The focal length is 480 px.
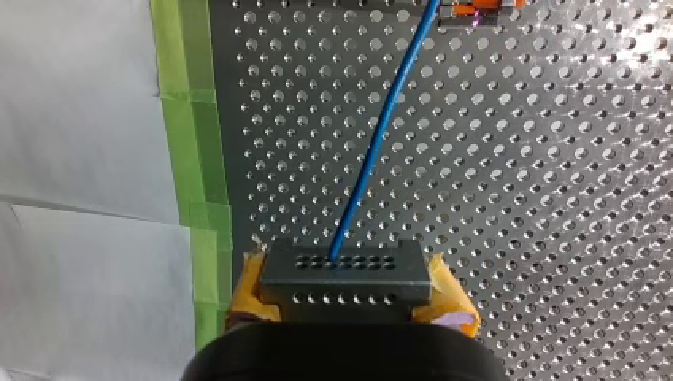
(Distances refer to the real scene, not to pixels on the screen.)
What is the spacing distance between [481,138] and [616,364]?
24.1 cm

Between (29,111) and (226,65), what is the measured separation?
203mm

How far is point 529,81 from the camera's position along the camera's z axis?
0.358 metres

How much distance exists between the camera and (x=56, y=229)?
0.487 meters

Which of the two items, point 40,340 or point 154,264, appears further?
point 40,340

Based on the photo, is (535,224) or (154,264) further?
(154,264)

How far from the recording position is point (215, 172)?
0.429 meters

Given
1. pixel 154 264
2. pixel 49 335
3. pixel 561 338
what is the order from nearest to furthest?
pixel 561 338, pixel 154 264, pixel 49 335

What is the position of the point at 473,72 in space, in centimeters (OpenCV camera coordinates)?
(10.2, -10.0, 36.2)

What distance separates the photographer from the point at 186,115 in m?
0.415

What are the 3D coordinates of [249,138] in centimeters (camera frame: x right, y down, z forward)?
(-7.7, -5.6, 41.2)

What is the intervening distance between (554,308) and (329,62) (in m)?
0.285

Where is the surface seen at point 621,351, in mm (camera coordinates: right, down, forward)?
(249, 130, 421)

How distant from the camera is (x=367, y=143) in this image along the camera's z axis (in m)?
0.396

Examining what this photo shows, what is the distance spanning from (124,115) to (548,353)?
0.436m

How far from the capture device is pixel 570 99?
358 mm

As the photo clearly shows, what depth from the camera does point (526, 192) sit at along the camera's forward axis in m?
0.387

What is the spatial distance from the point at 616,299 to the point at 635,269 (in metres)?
0.031

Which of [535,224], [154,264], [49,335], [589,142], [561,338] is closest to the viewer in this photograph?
[589,142]

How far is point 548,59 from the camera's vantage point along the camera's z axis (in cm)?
35.1

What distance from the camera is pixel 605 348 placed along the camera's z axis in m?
0.423

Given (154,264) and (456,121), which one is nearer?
(456,121)

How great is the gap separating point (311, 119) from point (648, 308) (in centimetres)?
32.4
